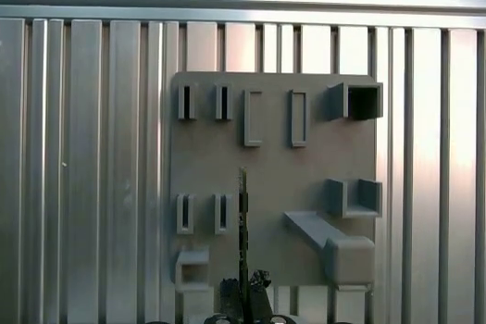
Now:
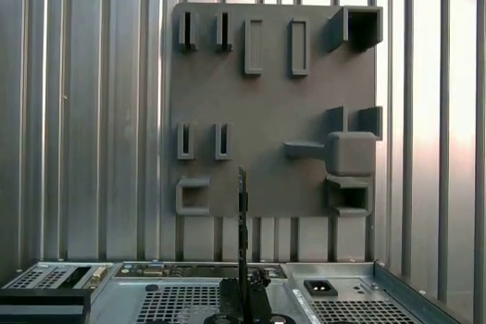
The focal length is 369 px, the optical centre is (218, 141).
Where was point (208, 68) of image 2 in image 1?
[208, 138]
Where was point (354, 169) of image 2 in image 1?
[352, 279]
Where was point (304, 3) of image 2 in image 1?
[304, 70]
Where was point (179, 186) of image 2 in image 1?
[178, 263]
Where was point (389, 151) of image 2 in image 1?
[389, 215]
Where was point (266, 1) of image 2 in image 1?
[265, 68]
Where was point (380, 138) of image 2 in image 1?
[379, 214]
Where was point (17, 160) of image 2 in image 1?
[16, 229]
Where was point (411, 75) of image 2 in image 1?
[411, 142]
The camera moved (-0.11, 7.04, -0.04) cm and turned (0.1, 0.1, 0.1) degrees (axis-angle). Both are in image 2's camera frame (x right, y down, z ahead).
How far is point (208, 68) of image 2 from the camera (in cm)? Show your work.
Match in image 1: (208, 138)
Lens distortion: small
Corrected for the turn = (208, 138) rotated by (-0.1, -0.1, -0.1) degrees = (207, 139)
Disparity in y = 139 - 68 = 71 px
Pixels from centre = 139 - 141 = -2 px
Depth = (focal length × move down - pixels from centre × move ahead) / disparity = (369 × 7.04 - (-2) × (-0.04)) / 71 = (2597.76 - 0.08) / 71 = 2597.68 / 71 = 36.6 cm
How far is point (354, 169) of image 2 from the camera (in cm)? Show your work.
Match in image 1: (352, 279)
Lens distortion: small
Corrected for the turn = (352, 279) rotated by (-0.1, -0.1, -0.1) degrees = (352, 279)
Disparity in y = 279 - 169 = 110 px
Pixels from centre = 279 - 141 = 138 px
Depth = (focal length × move down - pixels from centre × move ahead) / disparity = (369 × 7.04 - 138 × (-0.04)) / 110 = (2597.76 - (-5.52)) / 110 = 2603.28 / 110 = 23.7 cm
